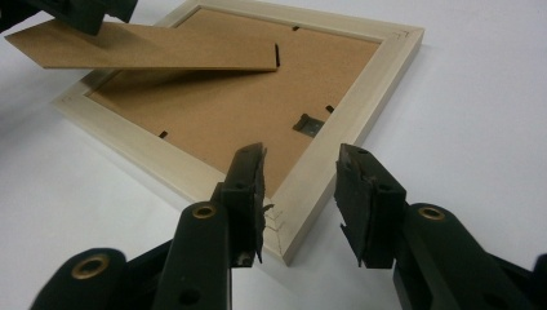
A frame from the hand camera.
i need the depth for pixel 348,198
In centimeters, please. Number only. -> 8.8
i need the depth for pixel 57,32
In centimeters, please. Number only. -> 20.3
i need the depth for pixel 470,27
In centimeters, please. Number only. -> 23.5
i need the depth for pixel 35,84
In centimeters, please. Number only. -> 30.6
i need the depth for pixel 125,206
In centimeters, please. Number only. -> 19.0
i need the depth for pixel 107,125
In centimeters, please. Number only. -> 21.6
